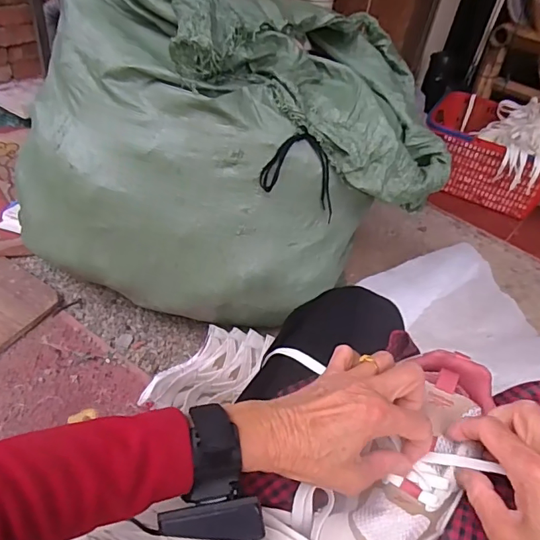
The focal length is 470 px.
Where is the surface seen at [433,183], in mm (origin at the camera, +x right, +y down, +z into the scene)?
(261, -136, 781)

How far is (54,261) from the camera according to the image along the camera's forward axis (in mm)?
892

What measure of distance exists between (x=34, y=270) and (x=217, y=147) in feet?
1.804

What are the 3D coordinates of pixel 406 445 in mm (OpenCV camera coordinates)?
(108, 140, 370)

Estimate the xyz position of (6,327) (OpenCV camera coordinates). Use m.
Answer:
(-0.525, 0.116, 0.917)

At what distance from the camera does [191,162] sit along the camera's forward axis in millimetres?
783

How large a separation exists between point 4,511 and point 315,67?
0.777 metres

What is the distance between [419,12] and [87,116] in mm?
857

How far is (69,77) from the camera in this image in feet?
2.699

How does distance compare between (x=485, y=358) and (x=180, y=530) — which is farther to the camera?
(x=485, y=358)

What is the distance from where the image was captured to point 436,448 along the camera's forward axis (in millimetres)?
387

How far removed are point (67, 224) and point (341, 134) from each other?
1.627ft

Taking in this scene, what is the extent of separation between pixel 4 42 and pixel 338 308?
1.383 meters

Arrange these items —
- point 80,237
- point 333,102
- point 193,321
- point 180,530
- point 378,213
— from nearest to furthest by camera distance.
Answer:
point 180,530 → point 333,102 → point 80,237 → point 193,321 → point 378,213

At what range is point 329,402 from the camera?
1.114ft

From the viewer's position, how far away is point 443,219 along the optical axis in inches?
45.63

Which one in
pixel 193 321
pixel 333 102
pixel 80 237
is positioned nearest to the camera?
pixel 333 102

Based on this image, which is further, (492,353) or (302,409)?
(492,353)

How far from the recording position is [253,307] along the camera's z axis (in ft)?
2.806

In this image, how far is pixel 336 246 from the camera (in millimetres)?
877

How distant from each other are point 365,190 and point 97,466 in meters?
0.616

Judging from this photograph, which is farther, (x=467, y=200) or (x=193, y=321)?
(x=467, y=200)

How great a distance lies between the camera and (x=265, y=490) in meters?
0.373
